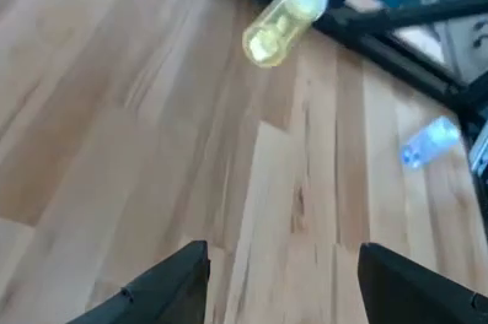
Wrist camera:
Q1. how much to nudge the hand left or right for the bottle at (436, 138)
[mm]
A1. 187 to the right

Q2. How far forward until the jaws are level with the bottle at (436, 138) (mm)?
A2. 330

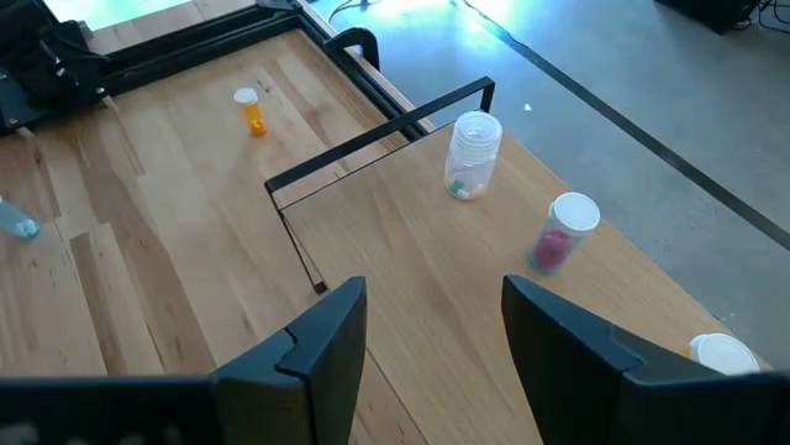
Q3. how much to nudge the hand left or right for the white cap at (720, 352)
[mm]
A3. 139 to the right

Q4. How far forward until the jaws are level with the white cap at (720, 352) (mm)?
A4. 58

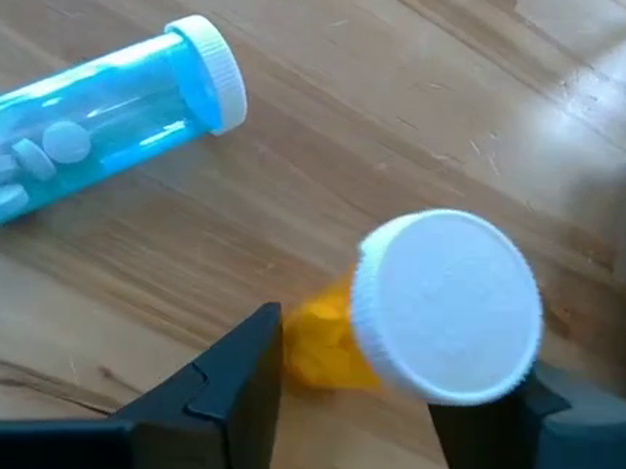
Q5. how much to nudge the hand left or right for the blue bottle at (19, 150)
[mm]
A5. 68 to the left

